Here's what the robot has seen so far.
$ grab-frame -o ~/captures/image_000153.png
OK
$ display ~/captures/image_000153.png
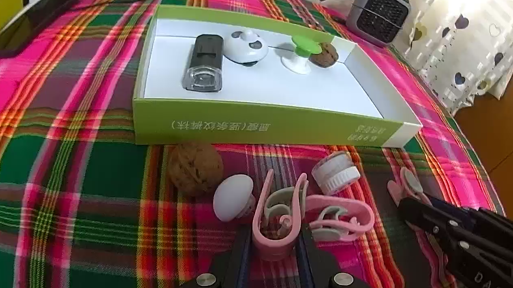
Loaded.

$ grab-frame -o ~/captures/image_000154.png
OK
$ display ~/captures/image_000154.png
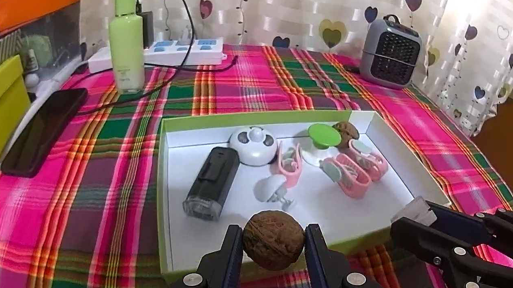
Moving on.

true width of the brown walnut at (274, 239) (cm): 2.9
